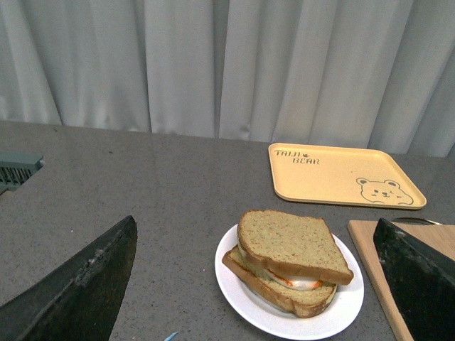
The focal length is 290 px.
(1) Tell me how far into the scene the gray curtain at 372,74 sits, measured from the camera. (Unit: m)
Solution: 0.629 m
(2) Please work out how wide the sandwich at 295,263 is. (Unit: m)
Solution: 0.152 m
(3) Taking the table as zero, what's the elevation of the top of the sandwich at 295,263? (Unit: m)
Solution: 0.078 m
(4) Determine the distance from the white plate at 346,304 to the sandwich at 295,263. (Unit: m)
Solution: 0.086 m
